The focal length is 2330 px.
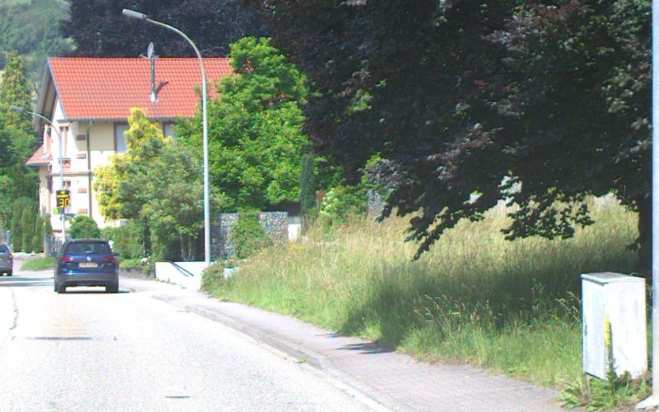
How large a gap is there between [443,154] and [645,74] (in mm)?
2530

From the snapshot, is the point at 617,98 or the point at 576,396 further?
the point at 617,98

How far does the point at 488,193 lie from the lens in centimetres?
2595

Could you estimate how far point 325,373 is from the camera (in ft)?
83.2

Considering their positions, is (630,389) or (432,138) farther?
(432,138)

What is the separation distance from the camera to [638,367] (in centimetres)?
1798

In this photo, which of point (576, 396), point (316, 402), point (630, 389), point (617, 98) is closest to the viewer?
point (630, 389)

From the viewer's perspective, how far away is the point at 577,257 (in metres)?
30.7

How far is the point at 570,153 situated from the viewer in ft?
81.4

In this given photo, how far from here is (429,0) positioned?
2379 centimetres

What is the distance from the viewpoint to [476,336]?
24.9 m

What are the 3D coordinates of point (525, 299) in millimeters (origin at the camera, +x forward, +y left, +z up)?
(26661, -2222, -1063)

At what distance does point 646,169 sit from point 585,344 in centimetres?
220

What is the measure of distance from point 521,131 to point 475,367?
2.49 m

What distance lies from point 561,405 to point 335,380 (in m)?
5.37

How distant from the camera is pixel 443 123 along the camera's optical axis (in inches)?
963

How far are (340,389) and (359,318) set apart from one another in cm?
1063

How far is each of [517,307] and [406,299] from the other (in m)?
4.54

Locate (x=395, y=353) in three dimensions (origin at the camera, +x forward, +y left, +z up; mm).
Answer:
(26793, -756, -1672)

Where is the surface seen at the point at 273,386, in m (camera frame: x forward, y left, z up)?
(22.99, 0.55, -1.77)

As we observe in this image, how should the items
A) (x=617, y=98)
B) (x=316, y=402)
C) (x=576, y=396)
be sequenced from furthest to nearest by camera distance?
(x=617, y=98), (x=316, y=402), (x=576, y=396)

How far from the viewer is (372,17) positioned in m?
26.2
